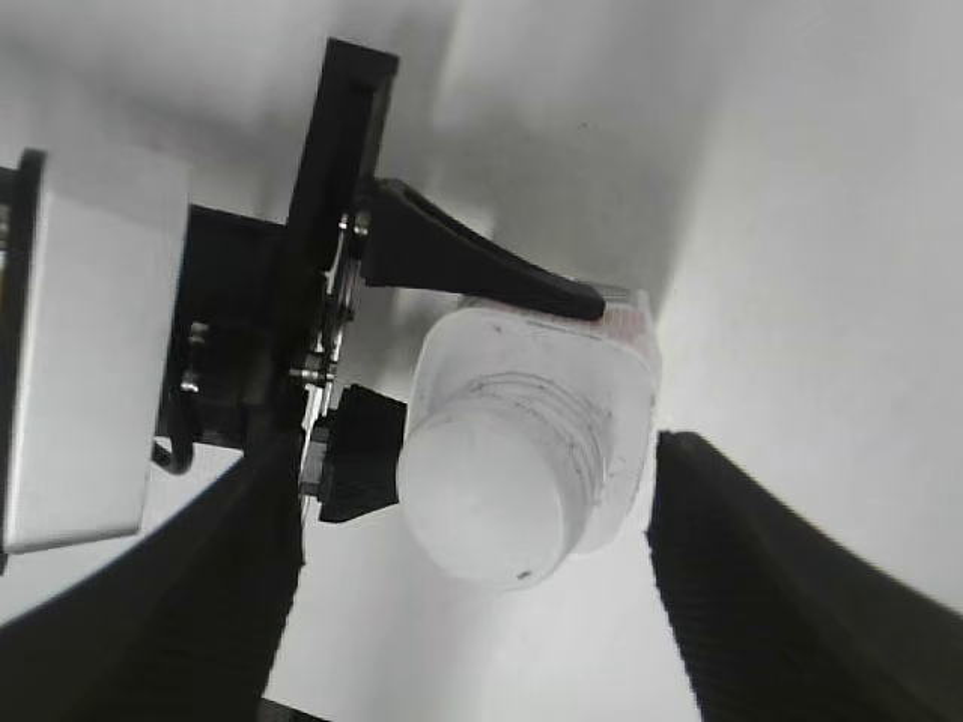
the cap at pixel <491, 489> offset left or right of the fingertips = 0.3 cm right
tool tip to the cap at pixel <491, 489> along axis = 2.0 cm
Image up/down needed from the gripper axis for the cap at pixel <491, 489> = Down
